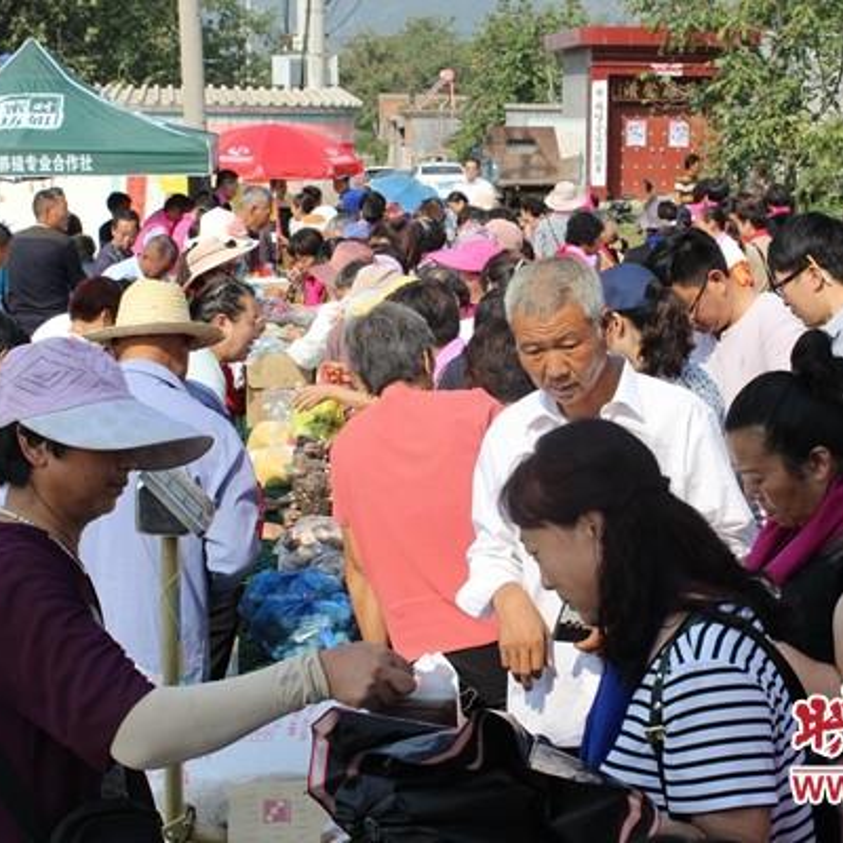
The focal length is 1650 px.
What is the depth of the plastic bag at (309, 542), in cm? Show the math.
Edges: (275, 548), (342, 548)
True size ~ 25.8 cm
Size in the image = 342 - 275 = 67 px
Depth = focal length * true size / size in the image = 1650 * 25.8 / 67 = 635.4 cm
